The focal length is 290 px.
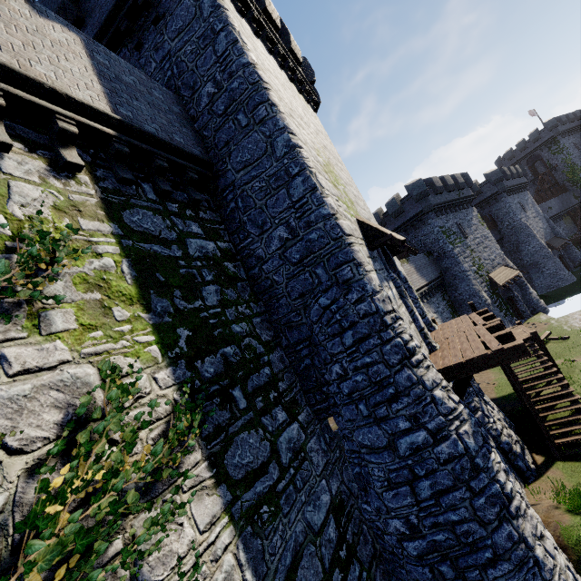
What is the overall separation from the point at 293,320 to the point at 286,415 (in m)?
2.37

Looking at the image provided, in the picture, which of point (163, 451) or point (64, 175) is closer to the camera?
point (163, 451)

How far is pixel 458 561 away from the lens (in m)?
5.70

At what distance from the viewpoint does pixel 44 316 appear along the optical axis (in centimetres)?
380

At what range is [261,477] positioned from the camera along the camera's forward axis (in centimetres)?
542

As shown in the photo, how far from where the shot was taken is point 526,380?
13.8 meters

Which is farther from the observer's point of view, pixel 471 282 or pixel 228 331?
pixel 471 282

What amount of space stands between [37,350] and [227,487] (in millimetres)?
3453

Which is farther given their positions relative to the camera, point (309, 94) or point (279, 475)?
point (309, 94)

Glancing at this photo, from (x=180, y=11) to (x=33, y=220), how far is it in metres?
8.94

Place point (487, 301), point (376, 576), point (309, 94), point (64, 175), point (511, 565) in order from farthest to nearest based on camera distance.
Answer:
point (487, 301), point (309, 94), point (376, 576), point (511, 565), point (64, 175)

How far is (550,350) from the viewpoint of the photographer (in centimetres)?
2044

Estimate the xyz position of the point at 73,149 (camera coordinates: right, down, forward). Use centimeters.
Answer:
(-395, -256, 527)

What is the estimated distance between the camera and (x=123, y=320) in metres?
4.66

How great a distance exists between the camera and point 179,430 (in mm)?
4277

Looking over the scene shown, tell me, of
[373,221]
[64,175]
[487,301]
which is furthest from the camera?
[487,301]

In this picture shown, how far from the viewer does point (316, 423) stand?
7.68 meters

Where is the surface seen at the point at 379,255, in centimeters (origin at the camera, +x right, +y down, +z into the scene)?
(311, -122, 1012)

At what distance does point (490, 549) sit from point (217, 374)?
621 centimetres

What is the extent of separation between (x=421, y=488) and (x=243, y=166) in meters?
8.87

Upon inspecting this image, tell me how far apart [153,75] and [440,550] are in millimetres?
14821

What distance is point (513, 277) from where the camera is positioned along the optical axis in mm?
29641

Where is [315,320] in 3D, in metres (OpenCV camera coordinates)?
(0.64, 0.78, 7.43)
